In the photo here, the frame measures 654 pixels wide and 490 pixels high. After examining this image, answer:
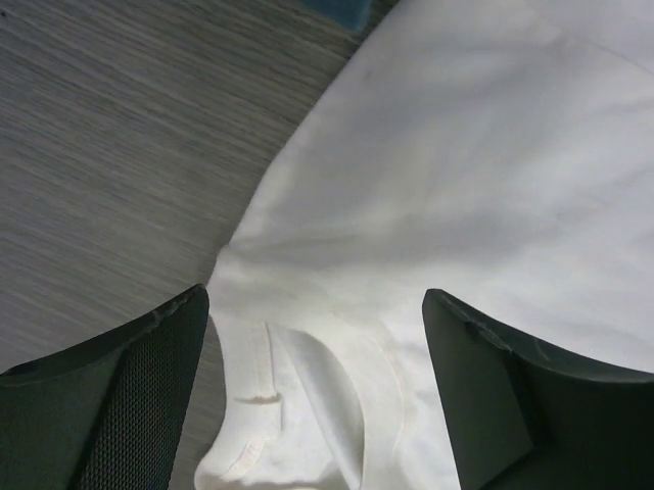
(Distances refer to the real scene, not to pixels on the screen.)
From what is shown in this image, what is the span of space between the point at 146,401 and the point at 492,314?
0.15 m

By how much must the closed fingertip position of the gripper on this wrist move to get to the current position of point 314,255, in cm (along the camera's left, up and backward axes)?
(0.3, 1.4, -3.5)

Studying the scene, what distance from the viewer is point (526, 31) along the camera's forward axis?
0.14 metres

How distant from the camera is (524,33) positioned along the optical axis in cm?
13.7

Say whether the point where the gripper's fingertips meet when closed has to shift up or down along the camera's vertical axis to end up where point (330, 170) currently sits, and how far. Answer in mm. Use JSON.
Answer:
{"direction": "up", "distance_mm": 50}

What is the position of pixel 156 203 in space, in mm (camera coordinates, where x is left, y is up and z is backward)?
(78, 20, -183)

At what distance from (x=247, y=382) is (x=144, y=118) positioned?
14.6 centimetres

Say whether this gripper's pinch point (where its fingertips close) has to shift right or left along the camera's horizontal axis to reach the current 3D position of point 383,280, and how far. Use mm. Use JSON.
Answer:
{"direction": "right", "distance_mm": 29}

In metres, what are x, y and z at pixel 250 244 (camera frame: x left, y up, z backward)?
(0.036, 0.001, -0.185)

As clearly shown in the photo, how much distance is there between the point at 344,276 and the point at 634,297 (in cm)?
12.8

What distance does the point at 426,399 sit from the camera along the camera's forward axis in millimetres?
215

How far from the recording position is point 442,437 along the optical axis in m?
0.23

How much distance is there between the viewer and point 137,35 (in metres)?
0.15

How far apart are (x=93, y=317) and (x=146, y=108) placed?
0.12 meters

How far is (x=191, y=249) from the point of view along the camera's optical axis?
19.2 centimetres

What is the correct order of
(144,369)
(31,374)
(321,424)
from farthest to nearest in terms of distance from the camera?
(321,424) → (144,369) → (31,374)

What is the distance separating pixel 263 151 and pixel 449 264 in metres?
0.09

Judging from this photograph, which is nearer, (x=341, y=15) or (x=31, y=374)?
(x=31, y=374)

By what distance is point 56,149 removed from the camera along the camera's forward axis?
6.99 inches

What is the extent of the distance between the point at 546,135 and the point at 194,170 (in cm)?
14.3

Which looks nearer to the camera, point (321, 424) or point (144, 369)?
point (144, 369)

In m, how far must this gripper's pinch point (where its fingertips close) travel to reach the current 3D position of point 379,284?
0.05

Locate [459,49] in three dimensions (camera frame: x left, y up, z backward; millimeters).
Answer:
(-47, 70, -141)

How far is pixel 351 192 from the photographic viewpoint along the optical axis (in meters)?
0.17

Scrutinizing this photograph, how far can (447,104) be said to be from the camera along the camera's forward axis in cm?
15.0

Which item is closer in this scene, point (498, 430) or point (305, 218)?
point (498, 430)

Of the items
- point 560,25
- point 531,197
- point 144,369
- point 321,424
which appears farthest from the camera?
point 321,424
